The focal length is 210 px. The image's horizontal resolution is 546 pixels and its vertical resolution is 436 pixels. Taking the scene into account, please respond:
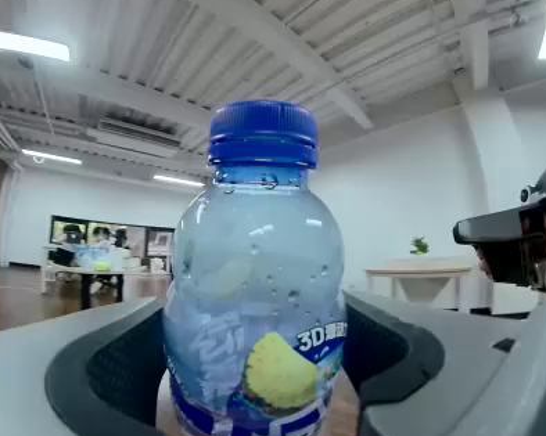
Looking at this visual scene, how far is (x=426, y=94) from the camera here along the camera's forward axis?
2.20 m

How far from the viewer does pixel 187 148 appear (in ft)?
12.96

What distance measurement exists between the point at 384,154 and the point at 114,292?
4750 millimetres

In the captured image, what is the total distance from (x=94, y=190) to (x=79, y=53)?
308.1 cm

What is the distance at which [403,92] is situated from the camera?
2.32 metres

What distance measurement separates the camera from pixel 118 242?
11.733ft

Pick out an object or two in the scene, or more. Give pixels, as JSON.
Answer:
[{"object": "bottle", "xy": [252, 307]}]

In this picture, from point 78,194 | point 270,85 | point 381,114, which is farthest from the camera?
point 78,194

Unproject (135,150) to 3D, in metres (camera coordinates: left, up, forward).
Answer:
(2.557, 1.213, 3.271)

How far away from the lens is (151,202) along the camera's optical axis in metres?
4.37

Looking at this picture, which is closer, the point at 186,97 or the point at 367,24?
the point at 367,24

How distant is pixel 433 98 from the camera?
7.053ft

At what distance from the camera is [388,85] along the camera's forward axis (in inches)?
86.97

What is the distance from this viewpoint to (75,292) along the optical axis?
249.9 cm

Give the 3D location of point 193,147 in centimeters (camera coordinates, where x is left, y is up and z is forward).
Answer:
(162.6, 142.9, 391.9)

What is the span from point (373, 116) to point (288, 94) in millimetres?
1321

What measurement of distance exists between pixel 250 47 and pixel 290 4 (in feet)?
1.96

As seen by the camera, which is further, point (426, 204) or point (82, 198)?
point (82, 198)
